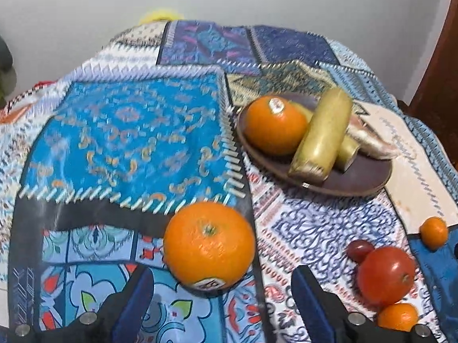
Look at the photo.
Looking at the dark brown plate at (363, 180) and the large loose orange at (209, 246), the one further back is the dark brown plate.
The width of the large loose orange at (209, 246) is 6.1 centimetres.
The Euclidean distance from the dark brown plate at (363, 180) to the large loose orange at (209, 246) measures 18.4 centimetres.
